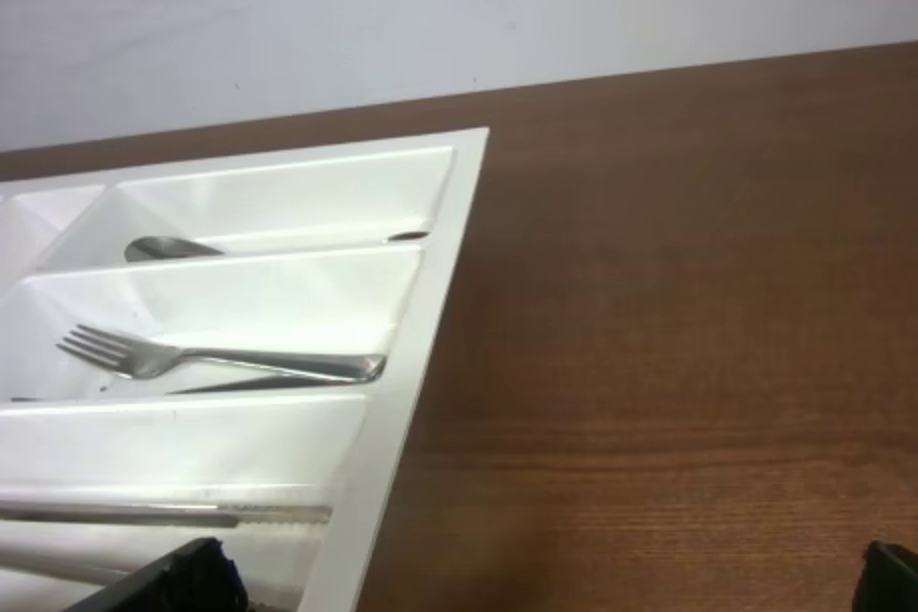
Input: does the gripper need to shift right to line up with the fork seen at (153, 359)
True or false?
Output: false
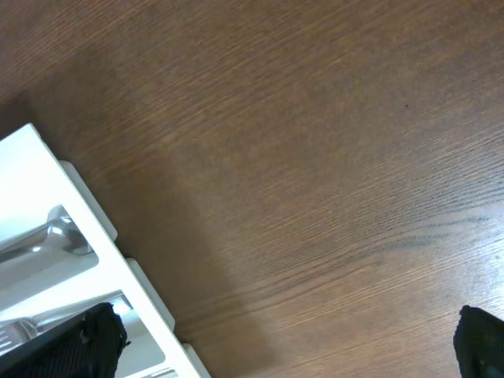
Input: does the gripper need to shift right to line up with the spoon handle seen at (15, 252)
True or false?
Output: false
